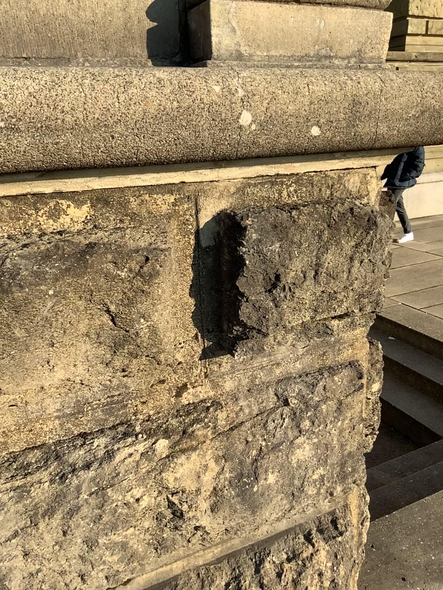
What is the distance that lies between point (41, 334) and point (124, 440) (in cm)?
32

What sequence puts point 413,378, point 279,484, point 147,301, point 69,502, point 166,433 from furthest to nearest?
point 413,378 → point 279,484 → point 166,433 → point 69,502 → point 147,301

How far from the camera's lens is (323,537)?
1314 mm

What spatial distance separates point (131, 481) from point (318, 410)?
484mm

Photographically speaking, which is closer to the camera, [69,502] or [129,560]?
[69,502]

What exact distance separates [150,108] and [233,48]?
0.92 feet

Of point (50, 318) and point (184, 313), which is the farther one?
point (184, 313)

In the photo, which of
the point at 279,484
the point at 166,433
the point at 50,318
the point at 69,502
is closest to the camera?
the point at 50,318

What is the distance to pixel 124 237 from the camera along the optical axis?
0.85 m

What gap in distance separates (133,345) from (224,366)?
0.87 ft

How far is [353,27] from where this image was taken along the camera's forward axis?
100 cm

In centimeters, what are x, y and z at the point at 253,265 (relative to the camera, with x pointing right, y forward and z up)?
(6, 95, 5)

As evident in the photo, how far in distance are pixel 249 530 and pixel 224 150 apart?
0.90m

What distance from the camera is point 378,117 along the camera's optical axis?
92cm

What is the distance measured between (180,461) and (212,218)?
1.66 feet

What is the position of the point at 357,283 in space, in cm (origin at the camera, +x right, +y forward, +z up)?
(30, 108, 1)

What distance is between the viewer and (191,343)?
1.06 m

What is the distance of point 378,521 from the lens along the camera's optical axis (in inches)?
86.3

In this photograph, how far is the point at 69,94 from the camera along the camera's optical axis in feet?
2.27

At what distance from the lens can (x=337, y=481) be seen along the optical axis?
1.27 m

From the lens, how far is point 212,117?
2.59 feet

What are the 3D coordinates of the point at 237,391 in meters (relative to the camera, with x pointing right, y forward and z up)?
(0.04, 1.12, -0.24)

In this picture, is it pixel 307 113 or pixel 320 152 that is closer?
pixel 307 113
